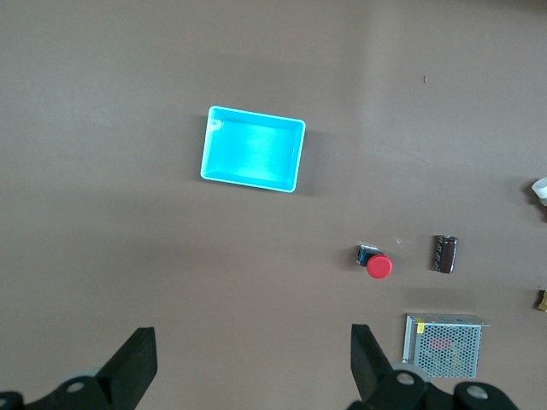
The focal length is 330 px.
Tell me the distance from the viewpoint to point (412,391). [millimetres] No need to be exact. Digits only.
98
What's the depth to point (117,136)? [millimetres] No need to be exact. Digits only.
559
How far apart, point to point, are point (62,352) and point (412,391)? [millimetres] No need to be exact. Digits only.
703
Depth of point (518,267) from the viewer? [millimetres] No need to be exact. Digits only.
583
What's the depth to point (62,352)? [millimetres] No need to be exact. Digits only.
607
